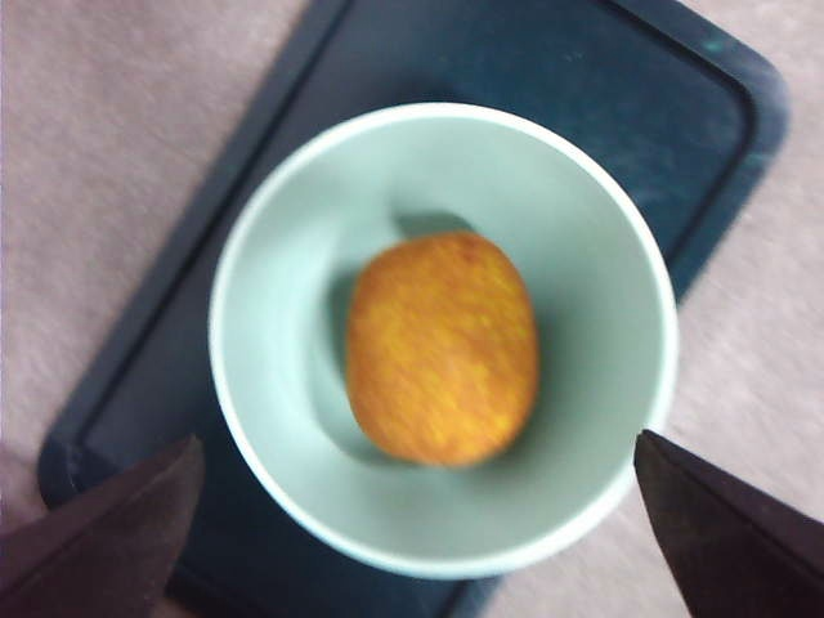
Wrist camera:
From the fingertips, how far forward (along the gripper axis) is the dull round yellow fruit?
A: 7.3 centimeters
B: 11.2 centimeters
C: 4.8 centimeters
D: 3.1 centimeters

C

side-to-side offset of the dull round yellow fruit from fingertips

0.5 centimeters to the right

